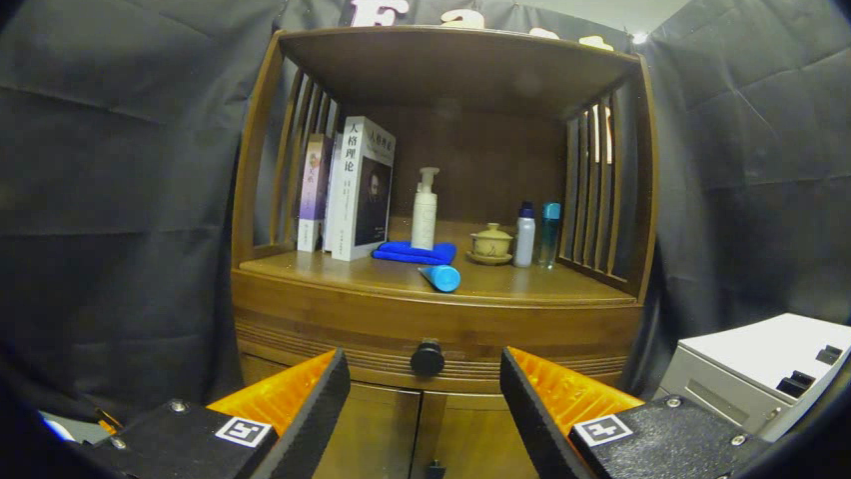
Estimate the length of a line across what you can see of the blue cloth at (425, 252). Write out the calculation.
Real size ≈ 14.8 cm
Opposite edges: (374, 251), (455, 254)
Apparent size = √((455 − 374)² + (254 − 251)²) = 81 px
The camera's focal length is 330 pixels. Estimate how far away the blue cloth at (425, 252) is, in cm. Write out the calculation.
Depth = focal length × real size / apparent size = 330 × 14.8 / 81 = 60.3 cm
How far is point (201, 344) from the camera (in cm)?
80.7
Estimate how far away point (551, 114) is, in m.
0.670
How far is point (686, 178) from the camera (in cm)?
94.8
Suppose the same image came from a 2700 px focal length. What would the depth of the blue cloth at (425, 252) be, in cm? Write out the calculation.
Depth = focal length × real size / apparent size = 2700 × 14.8 / 81 = 493.3 cm
